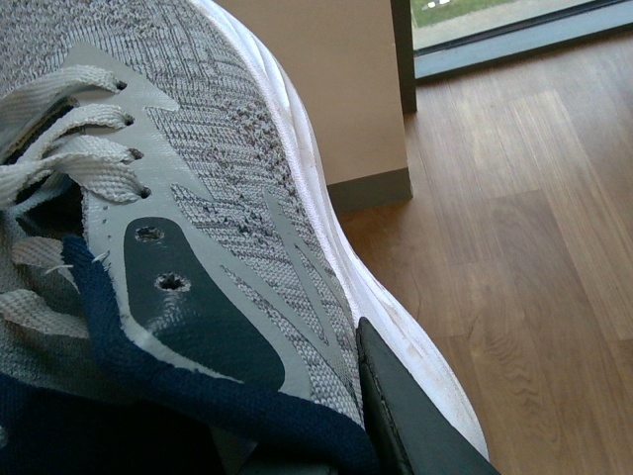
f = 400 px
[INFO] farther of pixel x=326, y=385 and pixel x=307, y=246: pixel x=307, y=246
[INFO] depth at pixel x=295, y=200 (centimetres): 10
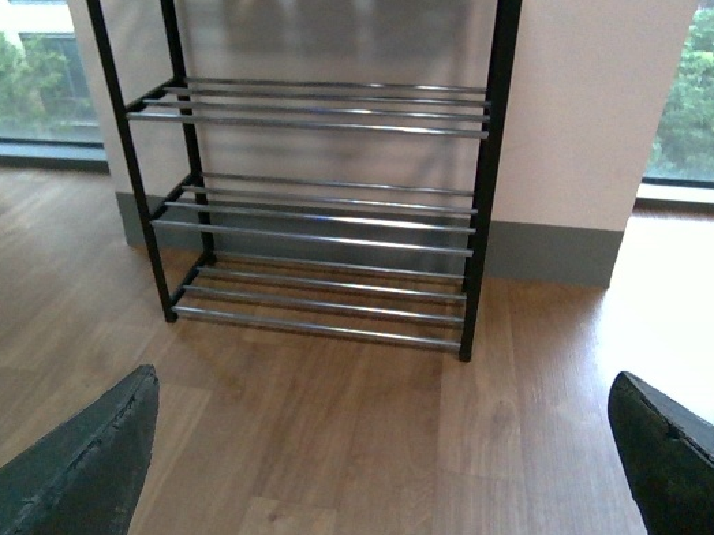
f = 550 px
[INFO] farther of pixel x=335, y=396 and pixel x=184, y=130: pixel x=184, y=130
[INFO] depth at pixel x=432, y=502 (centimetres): 64
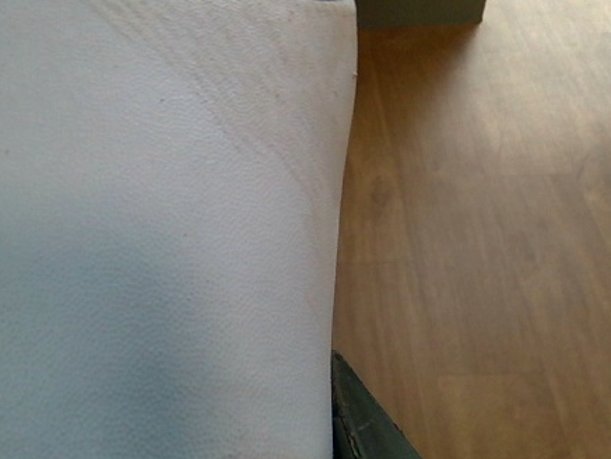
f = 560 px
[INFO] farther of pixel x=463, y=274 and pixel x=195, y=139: pixel x=463, y=274
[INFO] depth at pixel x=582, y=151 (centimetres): 71
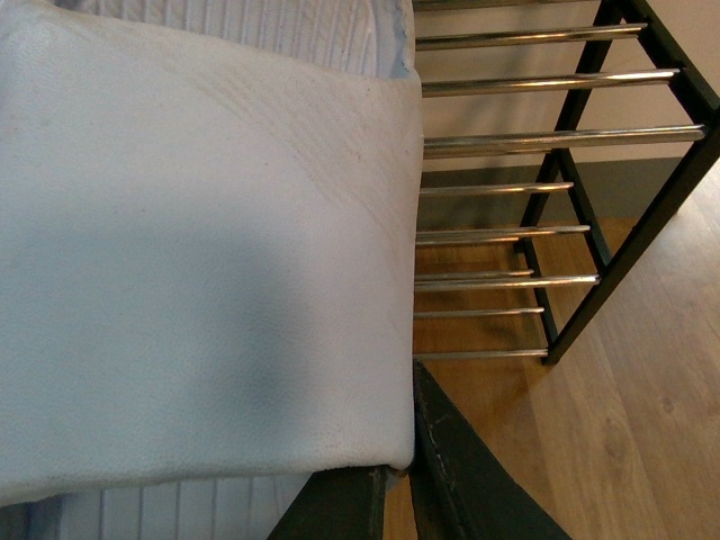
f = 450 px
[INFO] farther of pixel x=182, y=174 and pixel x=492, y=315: pixel x=492, y=315
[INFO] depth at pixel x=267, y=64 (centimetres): 8
